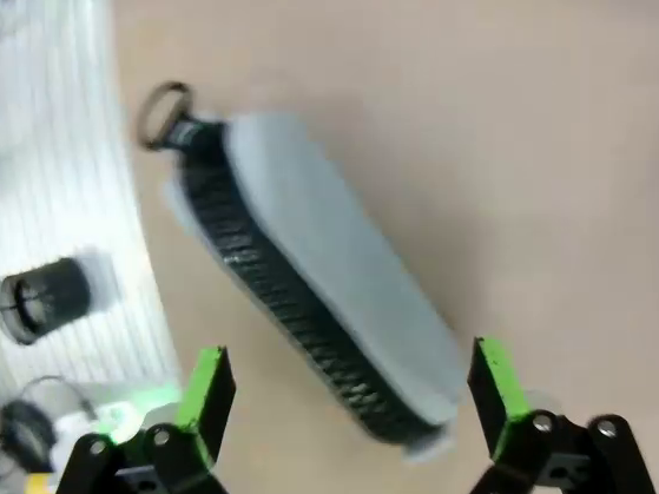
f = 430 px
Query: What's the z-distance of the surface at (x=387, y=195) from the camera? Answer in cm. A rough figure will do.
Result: 26 centimeters
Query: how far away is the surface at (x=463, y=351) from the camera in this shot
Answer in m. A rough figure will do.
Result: 0.27 meters
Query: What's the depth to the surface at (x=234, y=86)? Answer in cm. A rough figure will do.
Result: 27 centimeters
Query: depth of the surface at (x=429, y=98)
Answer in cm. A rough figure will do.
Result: 25 centimeters
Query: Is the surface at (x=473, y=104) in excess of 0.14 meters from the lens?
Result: yes
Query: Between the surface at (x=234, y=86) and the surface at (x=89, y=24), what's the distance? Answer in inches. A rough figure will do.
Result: 12 inches
